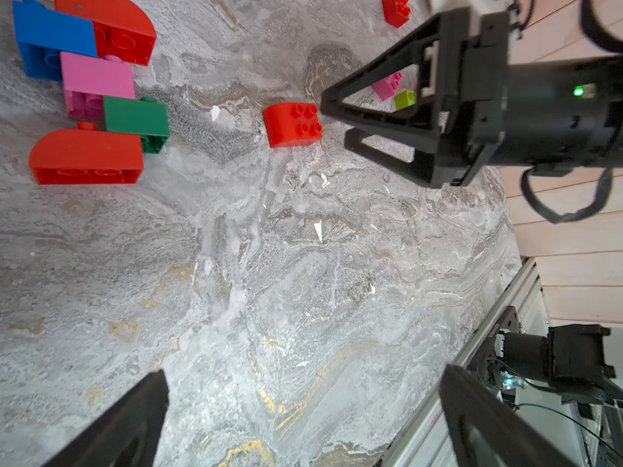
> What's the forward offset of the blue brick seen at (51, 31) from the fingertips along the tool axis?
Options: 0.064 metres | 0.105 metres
0.105 metres
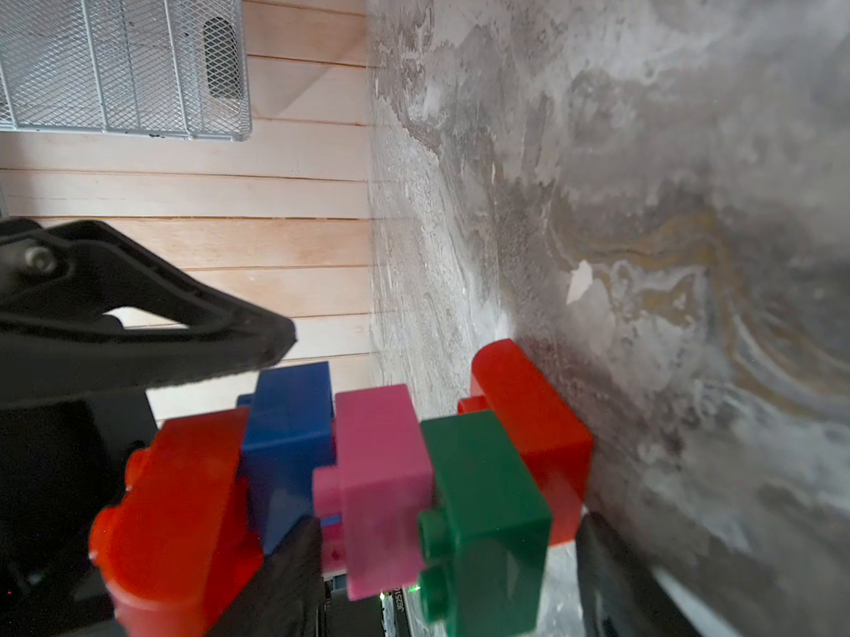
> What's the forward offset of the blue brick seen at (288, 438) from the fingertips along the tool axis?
0.007 metres.
